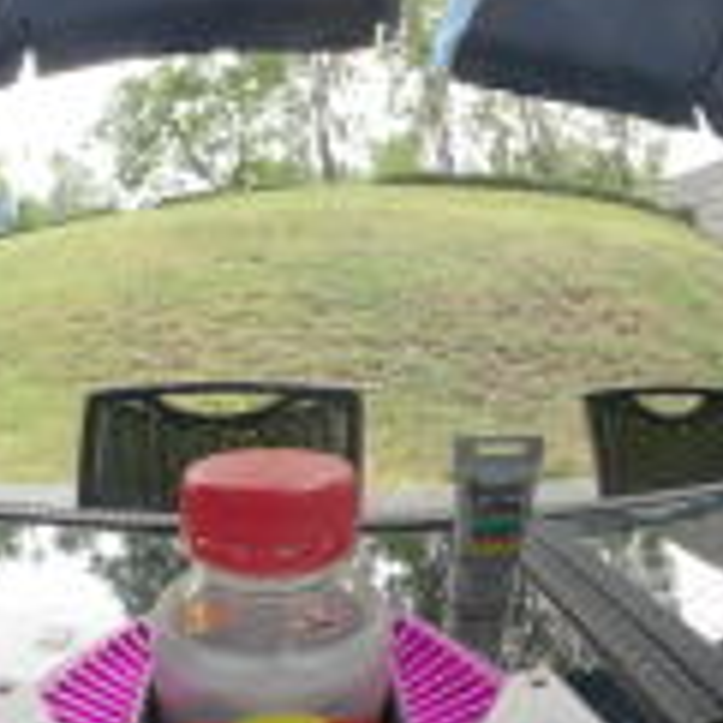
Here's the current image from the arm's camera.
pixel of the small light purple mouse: No small light purple mouse in view.
the spot at pixel x=612, y=558 z distance from camera: 47 centimetres.
the spot at pixel x=68, y=164 behind the grassy slope seen at x=307, y=301 (depth): 62 centimetres.
